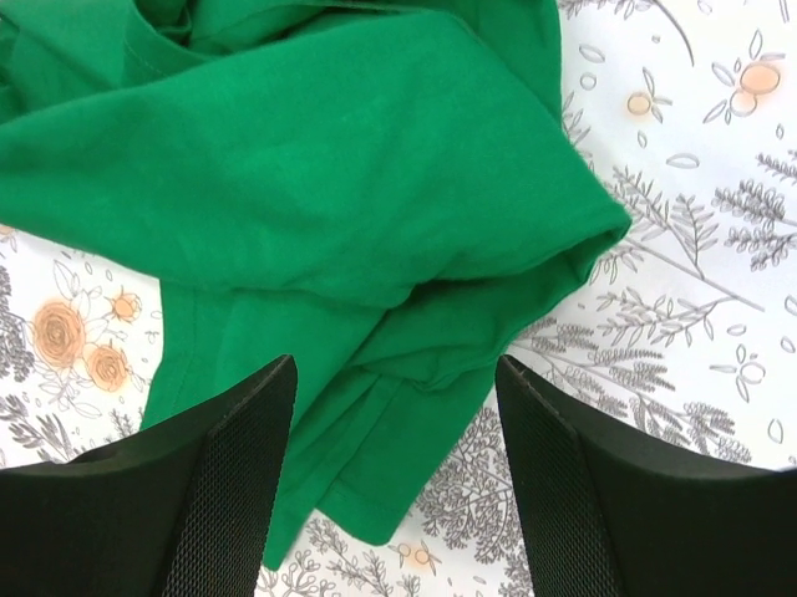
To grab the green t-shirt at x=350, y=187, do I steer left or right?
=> left
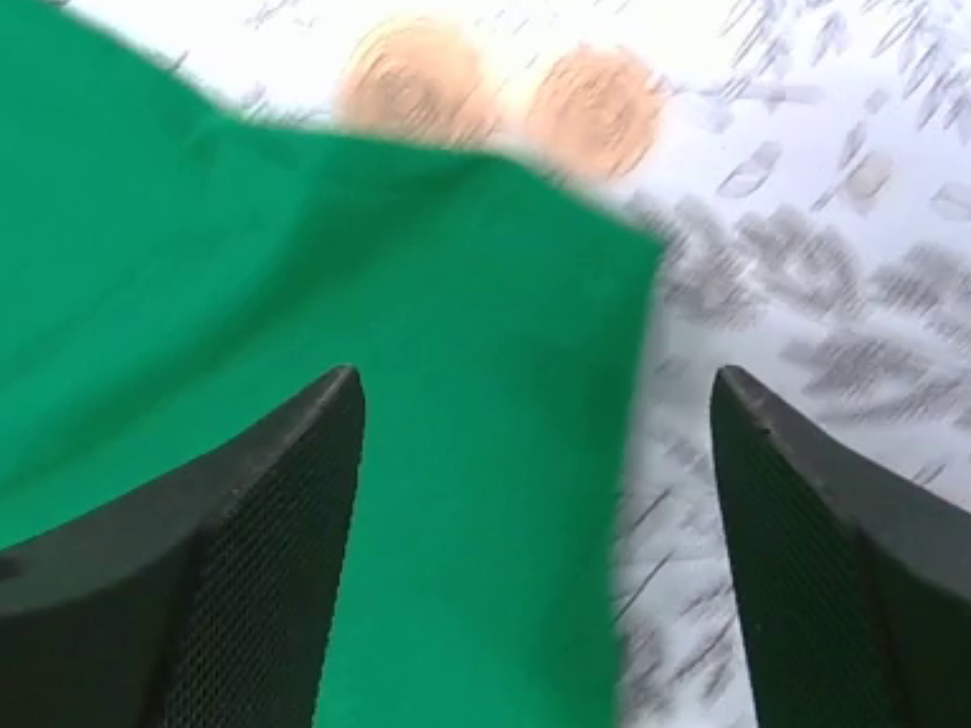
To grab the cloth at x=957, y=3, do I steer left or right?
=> right
